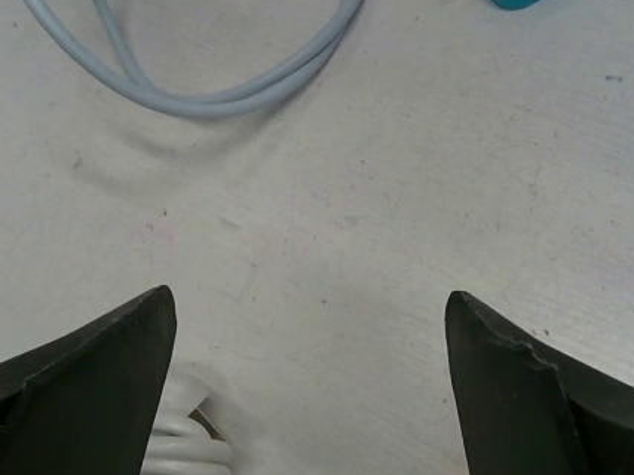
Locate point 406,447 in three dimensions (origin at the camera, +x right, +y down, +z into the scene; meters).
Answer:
(0.035, 0.082, 0.224)

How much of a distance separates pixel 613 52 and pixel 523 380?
21.8 centimetres

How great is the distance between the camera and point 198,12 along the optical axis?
332mm

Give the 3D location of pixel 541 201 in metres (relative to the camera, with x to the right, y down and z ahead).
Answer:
(0.094, -0.015, 0.240)

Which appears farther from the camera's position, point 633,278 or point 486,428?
point 633,278

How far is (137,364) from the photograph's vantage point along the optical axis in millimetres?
125

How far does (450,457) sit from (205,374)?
0.361 ft

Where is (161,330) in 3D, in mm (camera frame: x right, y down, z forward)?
(-38, 23, 142)

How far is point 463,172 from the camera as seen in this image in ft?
0.835

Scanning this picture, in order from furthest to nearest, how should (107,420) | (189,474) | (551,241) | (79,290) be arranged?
(79,290)
(551,241)
(189,474)
(107,420)

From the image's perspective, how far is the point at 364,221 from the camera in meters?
0.260

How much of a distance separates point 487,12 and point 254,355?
195mm

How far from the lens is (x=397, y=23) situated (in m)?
0.291

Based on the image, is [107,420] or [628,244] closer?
[107,420]

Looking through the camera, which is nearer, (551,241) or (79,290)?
(551,241)

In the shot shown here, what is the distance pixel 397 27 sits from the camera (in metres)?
0.290

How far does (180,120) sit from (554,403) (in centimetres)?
26.8

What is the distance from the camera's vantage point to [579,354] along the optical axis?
217mm

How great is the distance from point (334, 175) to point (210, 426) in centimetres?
12.3

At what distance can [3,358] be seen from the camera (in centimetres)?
29.2

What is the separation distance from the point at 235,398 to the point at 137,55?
0.671 feet

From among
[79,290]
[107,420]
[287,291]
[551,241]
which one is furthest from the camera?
[79,290]

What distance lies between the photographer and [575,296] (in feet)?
0.736
